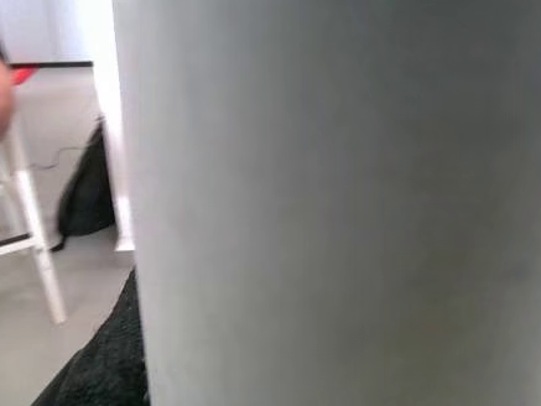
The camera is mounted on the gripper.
<question>which one closer to camera, point x=178, y=199 or point x=84, y=379?</question>
<answer>point x=178, y=199</answer>
<question>Give me the depth of point x=428, y=53. Use cm.</question>
<answer>3.2 centimeters</answer>
<question>How far off is point x=441, y=145 from whoever took this picture, in cm?</question>
<answer>3.4 centimeters</answer>
